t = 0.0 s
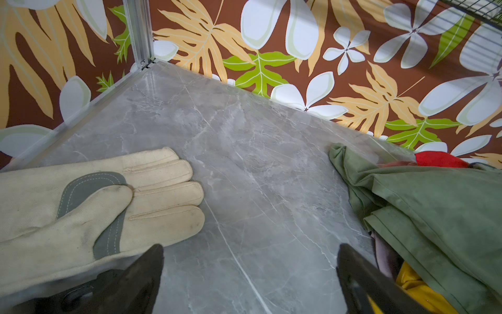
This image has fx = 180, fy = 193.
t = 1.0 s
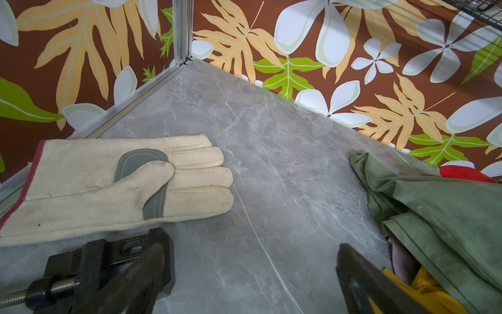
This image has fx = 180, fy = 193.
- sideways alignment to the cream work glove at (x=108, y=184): left 181 millimeters
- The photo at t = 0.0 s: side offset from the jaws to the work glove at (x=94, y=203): left 180 millimeters
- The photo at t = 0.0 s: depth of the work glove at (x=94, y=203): 206 millimeters
